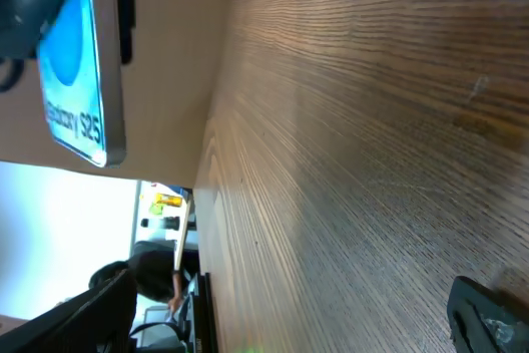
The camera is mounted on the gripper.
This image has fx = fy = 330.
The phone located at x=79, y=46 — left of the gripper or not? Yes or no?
yes
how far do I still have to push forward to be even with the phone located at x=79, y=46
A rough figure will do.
Around 4 cm forward.
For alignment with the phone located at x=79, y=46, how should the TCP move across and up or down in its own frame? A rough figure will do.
Move 7 cm left and 6 cm up.
